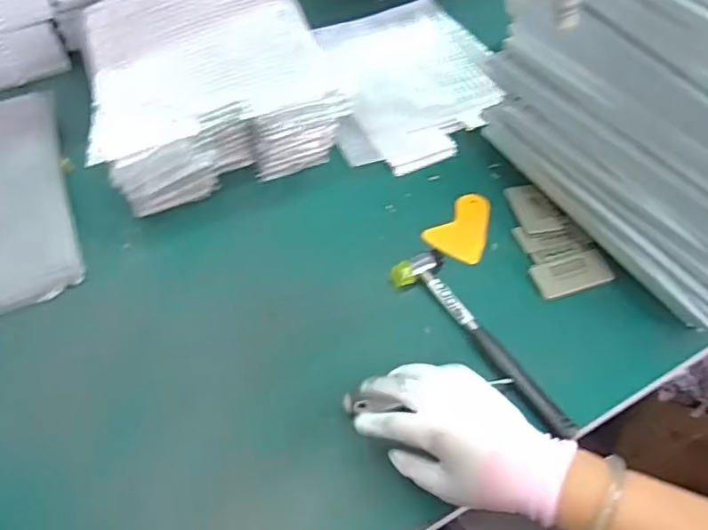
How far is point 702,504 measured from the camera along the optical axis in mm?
404

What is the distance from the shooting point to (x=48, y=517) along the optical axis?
22.03 inches

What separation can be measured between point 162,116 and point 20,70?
406mm

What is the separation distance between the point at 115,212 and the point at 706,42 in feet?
2.057

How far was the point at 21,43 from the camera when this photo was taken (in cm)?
85.5

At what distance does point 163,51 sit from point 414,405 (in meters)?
0.534

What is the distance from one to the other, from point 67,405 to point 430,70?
0.650 metres

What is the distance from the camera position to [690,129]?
0.482 metres

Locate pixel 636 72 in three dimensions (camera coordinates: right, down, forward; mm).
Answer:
(242, -165, 506)

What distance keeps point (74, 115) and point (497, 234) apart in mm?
572

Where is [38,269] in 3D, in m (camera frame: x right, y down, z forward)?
(-0.346, 0.005, 0.647)

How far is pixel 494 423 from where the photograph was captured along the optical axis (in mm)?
468

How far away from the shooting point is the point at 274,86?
64.6cm

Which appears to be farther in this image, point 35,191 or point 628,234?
point 35,191

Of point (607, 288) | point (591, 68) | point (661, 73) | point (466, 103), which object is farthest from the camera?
point (466, 103)

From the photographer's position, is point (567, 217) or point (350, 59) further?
point (350, 59)

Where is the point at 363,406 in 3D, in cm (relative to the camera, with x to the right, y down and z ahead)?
(0.9, 13.2, 54.9)

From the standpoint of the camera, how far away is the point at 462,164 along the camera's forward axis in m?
0.771

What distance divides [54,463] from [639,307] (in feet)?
2.071

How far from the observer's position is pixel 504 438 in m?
0.453

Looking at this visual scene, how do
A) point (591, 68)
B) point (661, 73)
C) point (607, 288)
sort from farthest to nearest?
1. point (607, 288)
2. point (591, 68)
3. point (661, 73)

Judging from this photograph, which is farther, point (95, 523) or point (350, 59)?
point (350, 59)

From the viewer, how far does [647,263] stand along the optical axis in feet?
1.937
